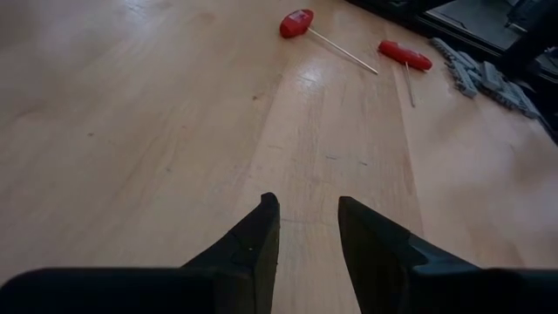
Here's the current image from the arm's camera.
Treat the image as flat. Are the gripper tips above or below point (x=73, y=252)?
Above.
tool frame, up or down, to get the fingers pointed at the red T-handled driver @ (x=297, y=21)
Up.
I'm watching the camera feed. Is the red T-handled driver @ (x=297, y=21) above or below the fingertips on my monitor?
Above.
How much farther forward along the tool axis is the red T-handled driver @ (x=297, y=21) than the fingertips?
0.257 metres.
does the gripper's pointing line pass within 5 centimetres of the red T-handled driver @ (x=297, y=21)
Nope.
